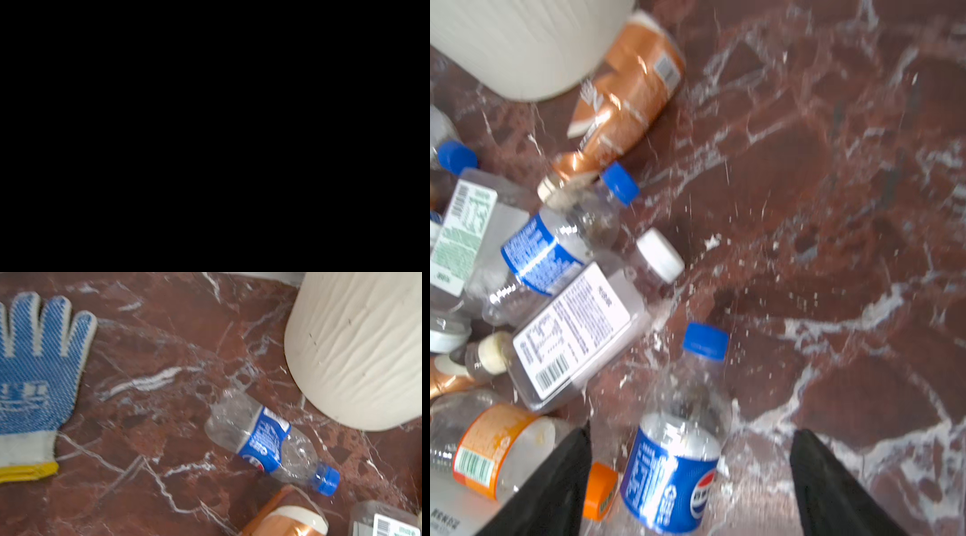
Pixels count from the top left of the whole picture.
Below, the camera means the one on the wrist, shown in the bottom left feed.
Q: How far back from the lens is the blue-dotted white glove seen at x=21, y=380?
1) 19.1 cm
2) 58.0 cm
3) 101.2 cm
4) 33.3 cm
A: 4
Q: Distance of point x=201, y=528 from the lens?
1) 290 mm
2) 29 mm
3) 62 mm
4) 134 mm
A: 1
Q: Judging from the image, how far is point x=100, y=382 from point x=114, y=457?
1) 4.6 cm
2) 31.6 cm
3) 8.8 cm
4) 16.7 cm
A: 3
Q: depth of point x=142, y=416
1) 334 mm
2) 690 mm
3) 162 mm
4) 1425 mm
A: 1
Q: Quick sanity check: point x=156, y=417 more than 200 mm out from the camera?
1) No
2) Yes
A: 2
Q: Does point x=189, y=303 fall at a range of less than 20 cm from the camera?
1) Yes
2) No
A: 2
